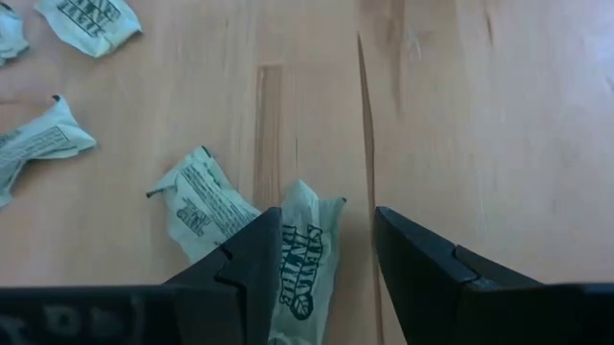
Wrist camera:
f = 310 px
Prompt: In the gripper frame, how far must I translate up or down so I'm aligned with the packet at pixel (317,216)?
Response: 0.4 centimetres up.

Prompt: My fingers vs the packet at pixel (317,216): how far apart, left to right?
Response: 0.6 centimetres left.

